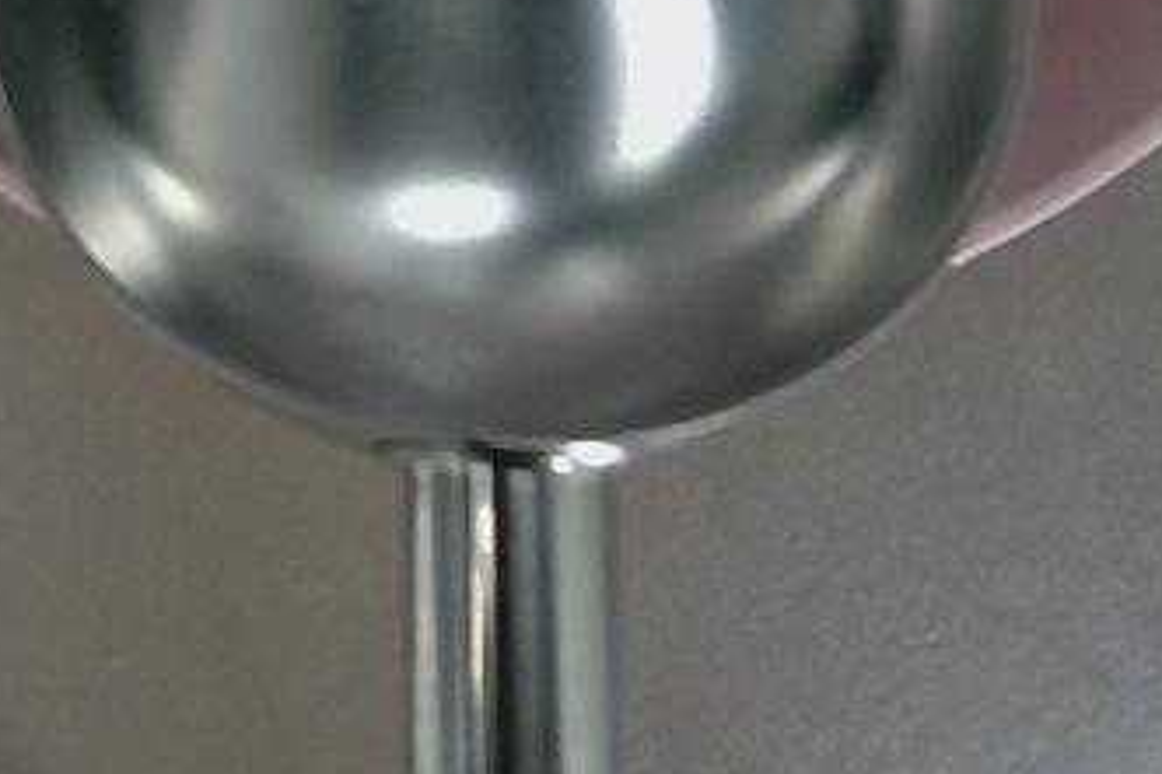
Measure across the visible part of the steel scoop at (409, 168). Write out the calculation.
Actual span ≈ 9.0 cm
Opposite edges: (22, 168), (992, 168)
Span in pixels = 992 - 22 = 970 px
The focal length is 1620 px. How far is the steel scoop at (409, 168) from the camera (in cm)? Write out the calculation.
Depth = focal length * actual span / span in pixels = 1620 * 9.0 / 970 = 15.0 cm
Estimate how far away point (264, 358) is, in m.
0.139
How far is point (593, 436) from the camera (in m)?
0.132
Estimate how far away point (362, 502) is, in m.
0.297
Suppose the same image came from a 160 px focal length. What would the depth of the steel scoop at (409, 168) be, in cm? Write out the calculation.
Depth = focal length * actual span / span in pixels = 160 * 9.0 / 970 = 1.5 cm
